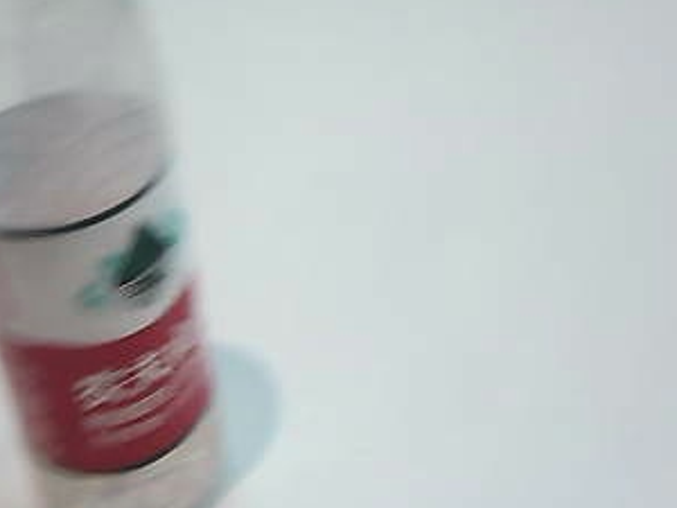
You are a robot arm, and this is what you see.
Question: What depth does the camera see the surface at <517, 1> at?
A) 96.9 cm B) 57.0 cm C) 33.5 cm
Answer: B

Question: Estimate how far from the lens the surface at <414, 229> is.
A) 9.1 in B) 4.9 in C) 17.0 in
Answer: C

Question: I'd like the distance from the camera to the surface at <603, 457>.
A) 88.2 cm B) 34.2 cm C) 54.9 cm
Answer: B

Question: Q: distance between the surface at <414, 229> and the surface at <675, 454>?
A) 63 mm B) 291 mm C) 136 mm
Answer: C

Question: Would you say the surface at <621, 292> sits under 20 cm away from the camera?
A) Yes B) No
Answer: B

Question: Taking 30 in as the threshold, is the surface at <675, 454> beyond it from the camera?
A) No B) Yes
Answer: A

